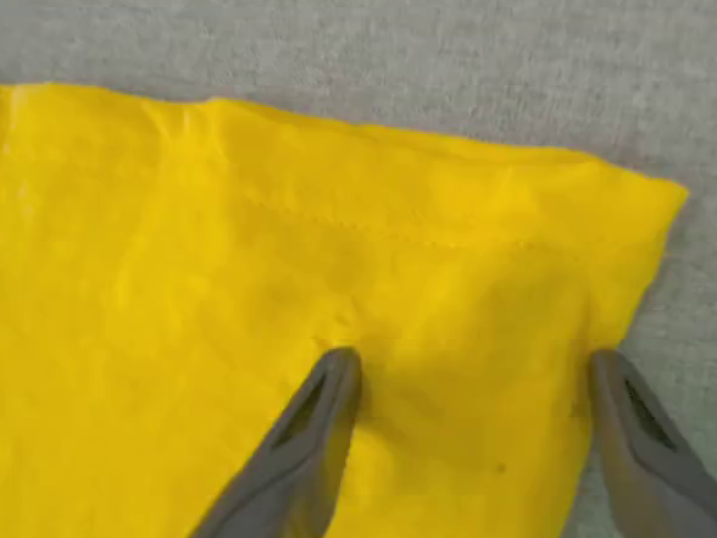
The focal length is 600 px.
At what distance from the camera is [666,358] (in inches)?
4.06

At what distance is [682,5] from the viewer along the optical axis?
4.64 inches

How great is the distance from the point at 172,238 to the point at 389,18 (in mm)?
70

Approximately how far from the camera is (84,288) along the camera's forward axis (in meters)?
0.16

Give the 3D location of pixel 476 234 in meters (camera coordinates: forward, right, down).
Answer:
(0.127, 0.025, -0.007)

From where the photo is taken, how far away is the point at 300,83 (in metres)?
0.14

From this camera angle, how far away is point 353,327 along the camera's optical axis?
5.18 inches

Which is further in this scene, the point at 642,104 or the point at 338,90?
the point at 338,90

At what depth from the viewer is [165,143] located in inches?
6.35

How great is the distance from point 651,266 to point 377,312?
2.25 inches

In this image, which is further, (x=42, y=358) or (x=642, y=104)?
(x=42, y=358)

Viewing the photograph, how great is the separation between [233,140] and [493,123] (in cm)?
6.0

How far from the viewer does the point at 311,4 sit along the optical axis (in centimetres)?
14.9

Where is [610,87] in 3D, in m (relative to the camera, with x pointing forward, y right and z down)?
(0.119, 0.051, -0.037)

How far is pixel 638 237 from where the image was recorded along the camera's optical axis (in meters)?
0.11

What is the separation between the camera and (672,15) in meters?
0.12

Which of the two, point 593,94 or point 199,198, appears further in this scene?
point 199,198

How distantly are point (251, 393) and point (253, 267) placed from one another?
2.7 cm

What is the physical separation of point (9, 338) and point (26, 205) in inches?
1.31

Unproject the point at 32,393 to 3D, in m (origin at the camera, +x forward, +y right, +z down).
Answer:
(0.154, -0.075, 0.029)

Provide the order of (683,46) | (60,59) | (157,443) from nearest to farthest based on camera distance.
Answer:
(683,46), (157,443), (60,59)

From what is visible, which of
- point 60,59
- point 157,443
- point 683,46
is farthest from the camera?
point 60,59

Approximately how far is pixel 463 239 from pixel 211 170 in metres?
0.06
